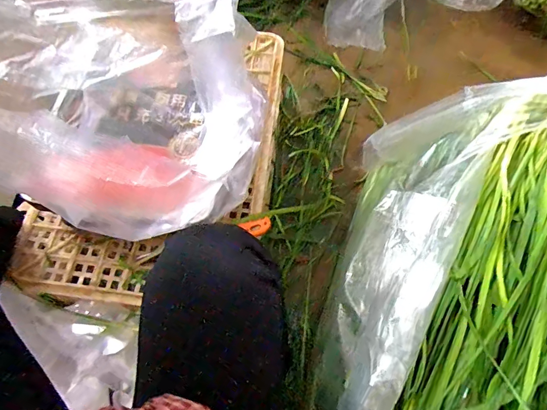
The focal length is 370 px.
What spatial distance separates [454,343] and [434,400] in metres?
0.063

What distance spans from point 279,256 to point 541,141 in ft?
1.500

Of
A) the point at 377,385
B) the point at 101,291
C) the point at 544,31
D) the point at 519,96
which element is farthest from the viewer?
the point at 544,31

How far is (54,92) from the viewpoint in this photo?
0.528 metres

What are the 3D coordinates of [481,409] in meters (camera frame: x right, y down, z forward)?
(0.205, 0.201, 0.376)

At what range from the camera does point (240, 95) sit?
1.522 feet

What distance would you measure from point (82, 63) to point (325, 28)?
25.92 inches

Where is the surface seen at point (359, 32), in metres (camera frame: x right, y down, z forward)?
(0.220, -0.446, 0.943)

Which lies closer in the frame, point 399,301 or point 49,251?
point 399,301

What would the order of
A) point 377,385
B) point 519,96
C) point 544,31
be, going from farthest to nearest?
1. point 544,31
2. point 519,96
3. point 377,385

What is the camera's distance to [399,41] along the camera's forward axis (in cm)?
94.4

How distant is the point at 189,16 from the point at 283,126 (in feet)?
1.556

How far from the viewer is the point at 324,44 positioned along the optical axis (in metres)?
0.948

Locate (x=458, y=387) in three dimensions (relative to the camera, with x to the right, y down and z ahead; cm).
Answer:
(19.1, 18.8, 39.3)

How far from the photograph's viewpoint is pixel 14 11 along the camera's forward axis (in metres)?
0.489

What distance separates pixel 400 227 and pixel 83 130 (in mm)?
464

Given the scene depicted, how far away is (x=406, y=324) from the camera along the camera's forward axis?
0.411 meters

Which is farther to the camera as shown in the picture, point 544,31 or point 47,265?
point 544,31

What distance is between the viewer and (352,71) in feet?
3.017

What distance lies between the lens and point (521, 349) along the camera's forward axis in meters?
0.376

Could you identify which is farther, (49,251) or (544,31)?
(544,31)

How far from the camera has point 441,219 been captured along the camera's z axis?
0.442 metres

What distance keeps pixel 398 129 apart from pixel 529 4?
1.954ft
